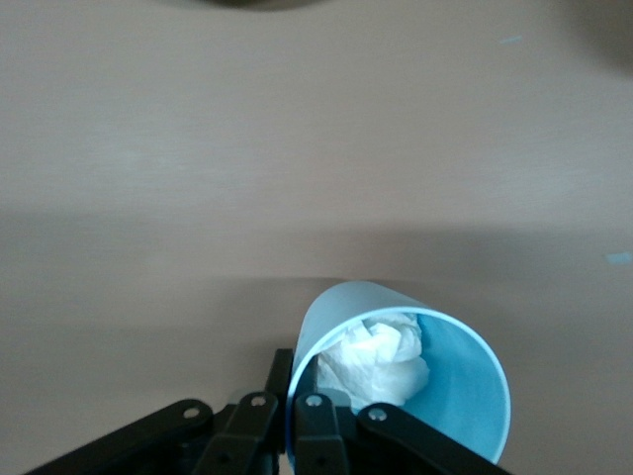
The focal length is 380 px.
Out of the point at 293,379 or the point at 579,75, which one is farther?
the point at 579,75

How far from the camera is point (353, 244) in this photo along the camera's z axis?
8.33 inches

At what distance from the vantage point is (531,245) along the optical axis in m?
0.212

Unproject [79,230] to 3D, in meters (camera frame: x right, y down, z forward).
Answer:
(-0.133, -0.006, 0.211)

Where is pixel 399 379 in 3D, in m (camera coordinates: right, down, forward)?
(0.037, 0.065, 0.180)

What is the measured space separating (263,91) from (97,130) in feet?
0.303

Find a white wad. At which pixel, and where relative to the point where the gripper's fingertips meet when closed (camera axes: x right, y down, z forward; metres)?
(380, 362), offset (0.038, -0.006, 0.013)

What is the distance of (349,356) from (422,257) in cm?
7.1

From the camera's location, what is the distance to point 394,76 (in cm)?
20.4

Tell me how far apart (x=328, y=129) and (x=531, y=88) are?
111mm

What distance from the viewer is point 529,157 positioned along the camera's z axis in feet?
0.681

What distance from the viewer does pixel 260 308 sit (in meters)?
0.214

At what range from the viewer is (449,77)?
0.204 meters

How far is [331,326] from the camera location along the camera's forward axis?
136mm

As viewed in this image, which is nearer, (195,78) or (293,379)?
(293,379)

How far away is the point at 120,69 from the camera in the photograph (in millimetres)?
203

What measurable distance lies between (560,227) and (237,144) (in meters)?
0.183

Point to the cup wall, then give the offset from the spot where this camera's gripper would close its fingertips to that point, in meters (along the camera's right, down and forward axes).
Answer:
(460, 395), offset (0.071, 0.004, -0.001)
